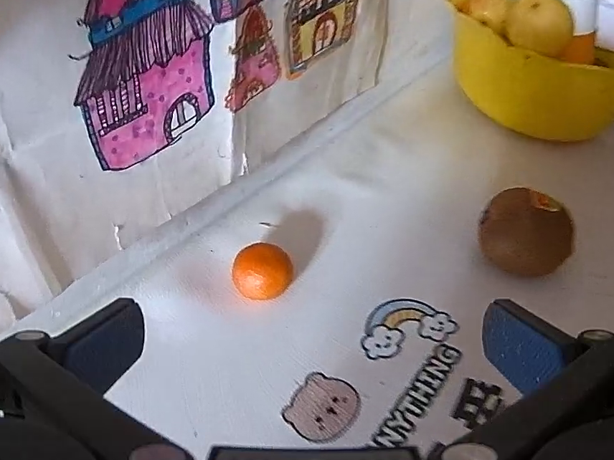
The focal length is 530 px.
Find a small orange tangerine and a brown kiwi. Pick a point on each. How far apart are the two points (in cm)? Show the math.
Small orange tangerine: at (262, 270), depth ≈ 28.3 cm
Brown kiwi: at (526, 232), depth ≈ 30.1 cm
Difference across the image ≈ 15.6 cm
Depth difference = 30.1 - 28.3 = 1.8 cm
Total distance = sqrt(difference across the image^2 + depth difference^2) = sqrt(15.6^2 + 1.8^2) = 15.7 cm
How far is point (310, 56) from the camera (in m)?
0.343
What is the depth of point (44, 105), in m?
0.204
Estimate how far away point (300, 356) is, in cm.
26.6
